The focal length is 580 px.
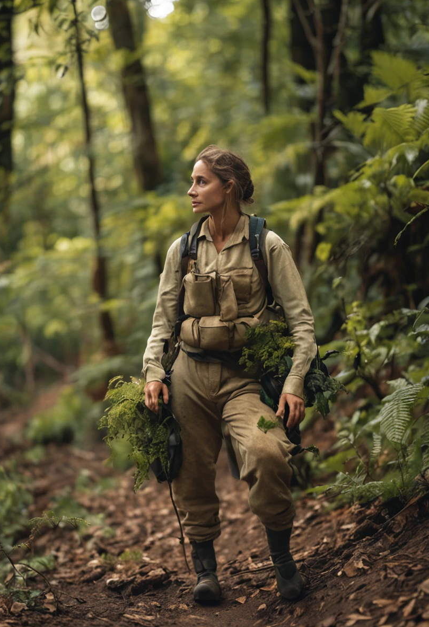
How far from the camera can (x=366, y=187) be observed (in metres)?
4.69

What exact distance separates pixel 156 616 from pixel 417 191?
11.3 feet

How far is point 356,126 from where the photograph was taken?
4979mm

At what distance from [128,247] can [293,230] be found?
12.7 feet

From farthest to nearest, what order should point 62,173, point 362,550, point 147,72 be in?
point 62,173 → point 147,72 → point 362,550

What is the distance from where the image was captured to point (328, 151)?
6.98 meters

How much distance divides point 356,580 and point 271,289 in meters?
1.71

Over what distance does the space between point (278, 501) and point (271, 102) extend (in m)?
7.93

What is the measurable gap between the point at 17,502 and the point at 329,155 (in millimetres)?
5218

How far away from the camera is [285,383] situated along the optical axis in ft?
10.8

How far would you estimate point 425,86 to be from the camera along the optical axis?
191 inches

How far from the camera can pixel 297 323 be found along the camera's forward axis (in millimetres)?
3448

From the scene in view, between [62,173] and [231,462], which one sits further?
[62,173]

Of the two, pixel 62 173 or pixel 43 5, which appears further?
pixel 62 173

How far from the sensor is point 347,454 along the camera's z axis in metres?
4.35

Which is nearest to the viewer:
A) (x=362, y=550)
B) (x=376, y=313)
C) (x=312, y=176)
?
(x=362, y=550)

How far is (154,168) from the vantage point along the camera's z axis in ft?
29.8

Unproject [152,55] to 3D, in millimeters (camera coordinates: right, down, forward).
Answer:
(-1593, -6677, 14982)

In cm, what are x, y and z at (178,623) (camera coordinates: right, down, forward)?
(-21, 177, 331)

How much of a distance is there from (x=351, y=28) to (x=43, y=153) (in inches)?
370

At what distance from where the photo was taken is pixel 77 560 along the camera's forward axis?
16.3 ft

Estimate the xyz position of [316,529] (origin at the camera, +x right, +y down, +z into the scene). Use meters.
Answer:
(0.79, 1.67, 4.47)

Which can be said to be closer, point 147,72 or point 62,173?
point 147,72
